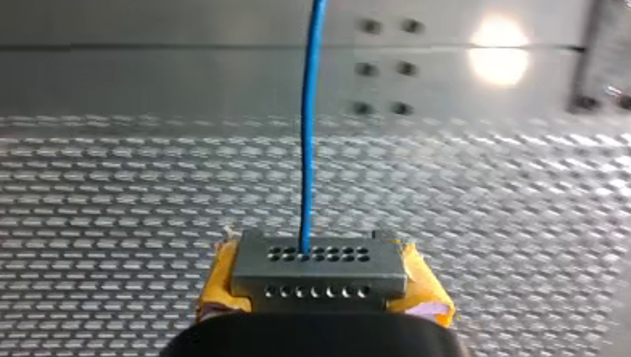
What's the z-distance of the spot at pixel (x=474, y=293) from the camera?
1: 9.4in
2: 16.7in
2
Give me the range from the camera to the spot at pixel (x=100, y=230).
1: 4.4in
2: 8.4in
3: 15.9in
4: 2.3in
3
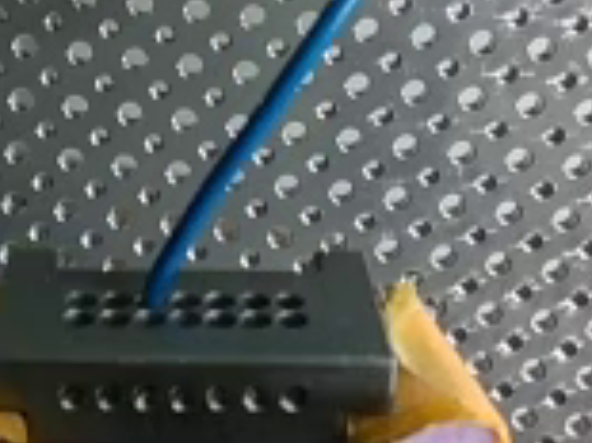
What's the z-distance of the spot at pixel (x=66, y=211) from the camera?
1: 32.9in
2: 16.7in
2
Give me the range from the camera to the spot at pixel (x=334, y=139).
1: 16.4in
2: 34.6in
1
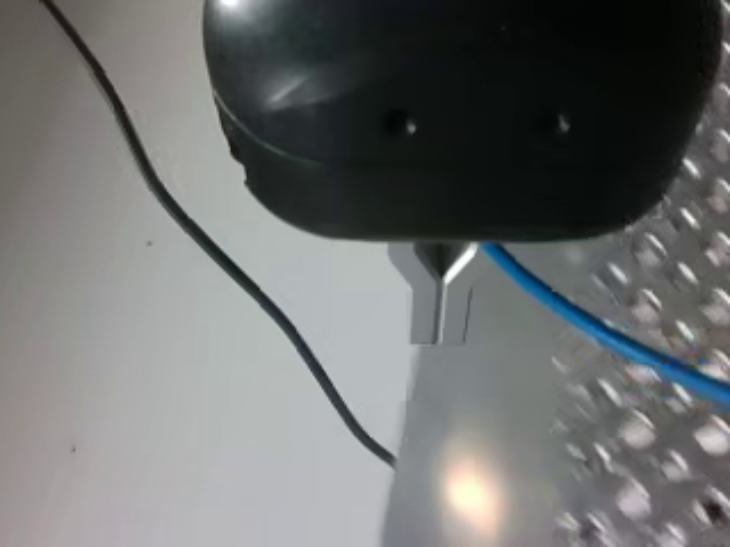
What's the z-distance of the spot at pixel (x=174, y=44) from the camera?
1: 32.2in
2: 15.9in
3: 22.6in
2
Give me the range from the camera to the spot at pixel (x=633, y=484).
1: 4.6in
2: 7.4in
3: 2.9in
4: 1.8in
2
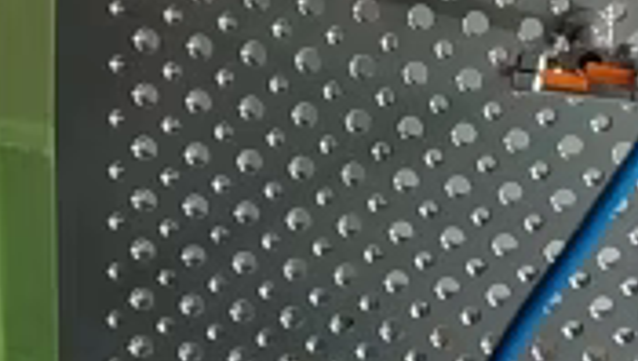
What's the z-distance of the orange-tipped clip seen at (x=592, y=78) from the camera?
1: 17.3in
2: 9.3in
2
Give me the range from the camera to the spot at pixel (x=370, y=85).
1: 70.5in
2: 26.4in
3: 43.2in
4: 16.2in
4
